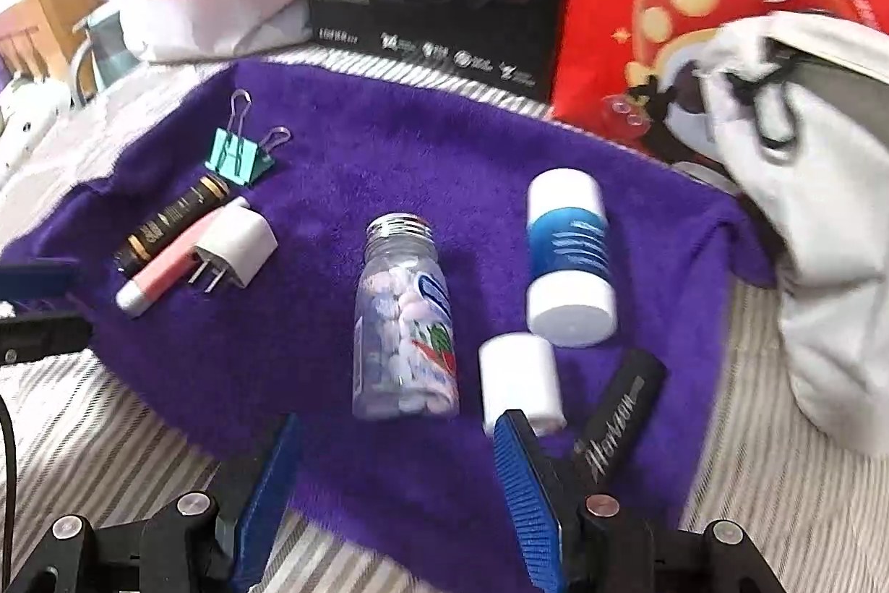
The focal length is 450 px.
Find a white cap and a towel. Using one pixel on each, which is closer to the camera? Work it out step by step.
White cap: at (519, 372), depth ≈ 15.0 cm
Towel: at (230, 359), depth ≈ 19.0 cm
Depths: 15.0 < 19.0
Closer: white cap
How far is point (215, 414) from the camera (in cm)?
17.5
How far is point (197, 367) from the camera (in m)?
0.188
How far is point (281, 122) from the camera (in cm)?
27.3
